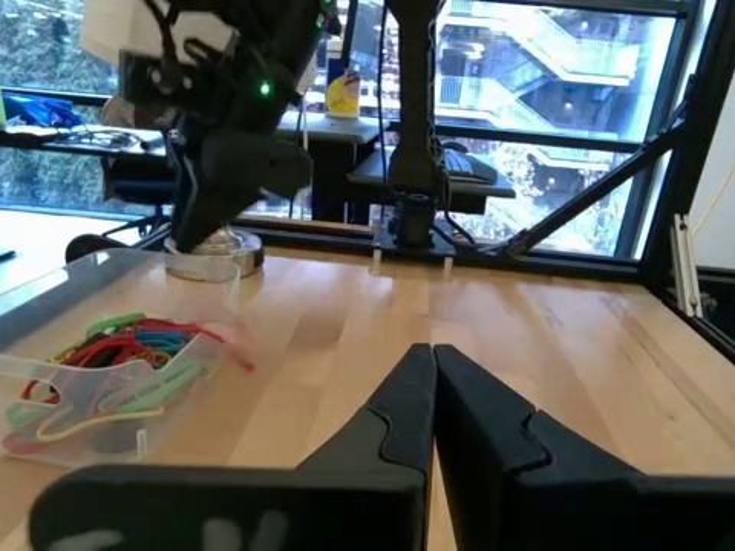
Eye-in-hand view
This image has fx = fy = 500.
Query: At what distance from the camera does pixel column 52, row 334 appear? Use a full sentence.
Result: The camera is separated from pixel column 52, row 334 by 47 centimeters.
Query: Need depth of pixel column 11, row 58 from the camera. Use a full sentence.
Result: The depth of pixel column 11, row 58 is 291 centimeters.
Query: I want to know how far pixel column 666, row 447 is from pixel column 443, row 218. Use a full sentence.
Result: distance from pixel column 666, row 447 to pixel column 443, row 218 is roughly 58 centimeters
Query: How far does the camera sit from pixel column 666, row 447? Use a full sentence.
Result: Pixel column 666, row 447 lies at roughly 38 centimeters from the camera.
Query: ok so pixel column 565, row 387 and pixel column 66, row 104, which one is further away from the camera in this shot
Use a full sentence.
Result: Measured from the camera, the farther of pixel column 565, row 387 and pixel column 66, row 104 is pixel column 66, row 104.
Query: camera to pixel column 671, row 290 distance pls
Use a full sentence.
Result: Looking through the camera, pixel column 671, row 290 is about 71 centimeters away.
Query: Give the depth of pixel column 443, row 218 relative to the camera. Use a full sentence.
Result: The range from the camera to pixel column 443, row 218 is 90 centimeters.
